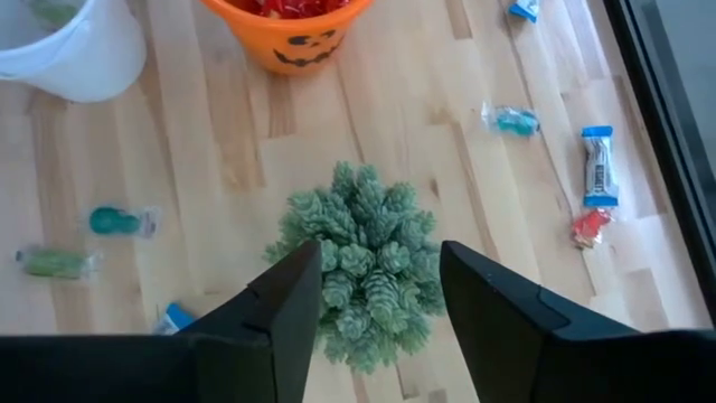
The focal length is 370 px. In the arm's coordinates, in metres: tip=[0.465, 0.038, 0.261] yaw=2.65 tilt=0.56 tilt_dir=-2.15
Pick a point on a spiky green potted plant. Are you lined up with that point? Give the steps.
Spiky green potted plant: at (364, 284)
Where the gripper would land: (362, 268)
Error right in the image ≈ 0.002 m
Error up in the image ≈ -0.010 m
Image right, in the arm's axes = (cos(yaw), sin(yaw)) = (cos(2.65), sin(2.65)) = (-0.882, 0.472)
Image up, in the arm's axes = (-sin(yaw), cos(yaw)) = (-0.472, -0.882)
Move = error right × image right + error up × image up = 0.002 × (-0.882, 0.472) + (-0.010) × (-0.472, -0.882) = (0.003, 0.010) m
New position = tip + move = (0.465, 0.038) + (0.003, 0.010) = (0.468, 0.048) m
Distance to move = √(0.003² + 0.010²) = 0.010 m
Lined up (within 0.02 m)? 0.010 < 0.02, so yes
